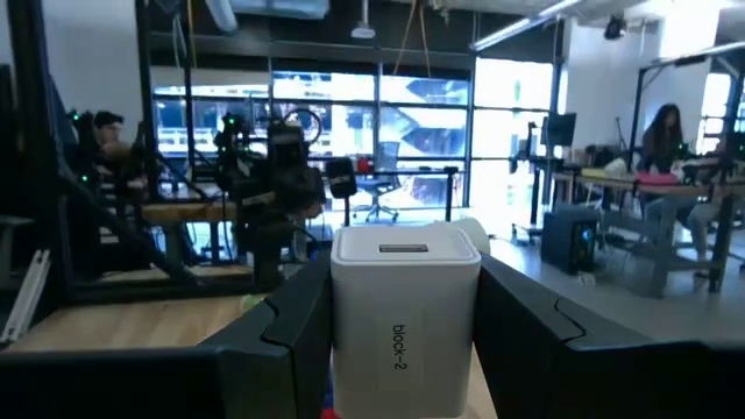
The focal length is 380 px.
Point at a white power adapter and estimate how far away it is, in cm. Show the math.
Location: (404, 268)
Endpoints: (334, 322), (472, 322)
Size in pixels = 472 - 334 = 138 px
Real size ≈ 3.3 cm
Distance from the camera = focal length · real size / size in pixels = 380 · 3.3 / 138 = 9.1 cm
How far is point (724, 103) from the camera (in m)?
3.27
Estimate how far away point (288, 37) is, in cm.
407.4
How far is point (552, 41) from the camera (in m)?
4.53
